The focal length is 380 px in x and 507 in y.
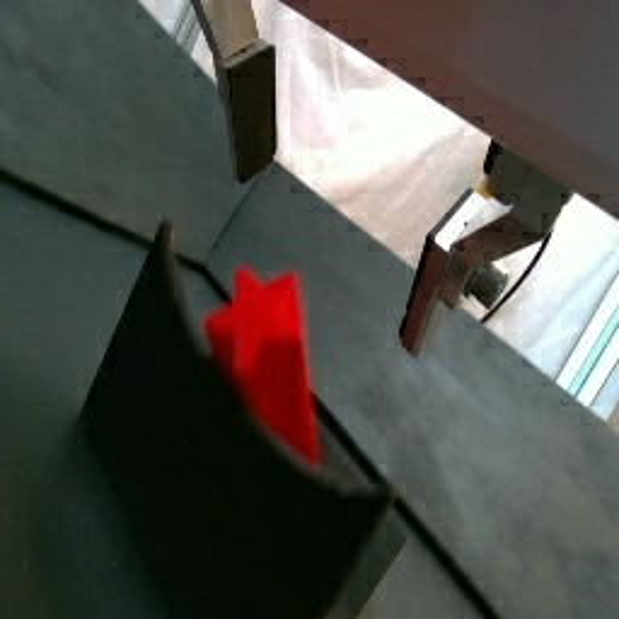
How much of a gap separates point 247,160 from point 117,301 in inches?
6.63

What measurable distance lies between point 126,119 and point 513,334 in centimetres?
49.9

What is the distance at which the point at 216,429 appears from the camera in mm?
127

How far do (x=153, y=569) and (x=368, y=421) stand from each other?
0.794ft

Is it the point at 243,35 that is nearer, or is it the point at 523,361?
the point at 243,35

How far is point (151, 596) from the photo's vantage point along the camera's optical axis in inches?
4.93

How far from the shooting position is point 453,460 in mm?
329

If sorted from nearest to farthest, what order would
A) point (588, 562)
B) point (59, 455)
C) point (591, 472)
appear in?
point (59, 455) < point (588, 562) < point (591, 472)

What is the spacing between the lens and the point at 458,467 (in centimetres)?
32.5

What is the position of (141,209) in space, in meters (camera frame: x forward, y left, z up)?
(0.387, 0.165, 0.079)

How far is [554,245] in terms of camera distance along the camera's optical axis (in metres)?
0.486

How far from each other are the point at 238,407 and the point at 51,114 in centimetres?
31.0

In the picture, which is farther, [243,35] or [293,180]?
[293,180]

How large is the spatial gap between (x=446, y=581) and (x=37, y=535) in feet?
0.852

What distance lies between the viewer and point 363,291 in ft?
1.455

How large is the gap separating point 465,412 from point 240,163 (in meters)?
0.299

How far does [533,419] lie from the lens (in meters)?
0.356

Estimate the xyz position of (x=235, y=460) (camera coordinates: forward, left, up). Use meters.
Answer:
(0.122, 0.021, -0.036)

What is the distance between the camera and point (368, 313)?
1.392ft

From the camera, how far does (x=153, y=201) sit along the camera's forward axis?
0.400m

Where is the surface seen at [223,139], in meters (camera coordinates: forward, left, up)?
(0.513, 0.107, 0.176)

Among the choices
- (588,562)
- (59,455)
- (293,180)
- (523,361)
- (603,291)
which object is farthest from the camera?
(293,180)

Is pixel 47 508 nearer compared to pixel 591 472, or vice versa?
pixel 47 508
